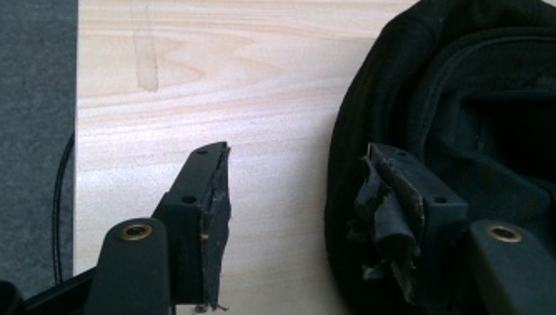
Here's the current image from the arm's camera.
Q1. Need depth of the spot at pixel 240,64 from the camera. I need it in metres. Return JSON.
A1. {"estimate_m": 0.195}

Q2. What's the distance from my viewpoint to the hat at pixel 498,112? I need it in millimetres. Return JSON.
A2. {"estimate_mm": 172}

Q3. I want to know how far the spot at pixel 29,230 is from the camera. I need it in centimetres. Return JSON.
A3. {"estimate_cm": 69.6}

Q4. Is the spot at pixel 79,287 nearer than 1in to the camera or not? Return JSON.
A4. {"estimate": false}

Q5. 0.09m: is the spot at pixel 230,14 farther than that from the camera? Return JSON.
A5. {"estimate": true}

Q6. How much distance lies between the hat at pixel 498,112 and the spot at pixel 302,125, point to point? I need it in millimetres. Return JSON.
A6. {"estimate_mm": 93}

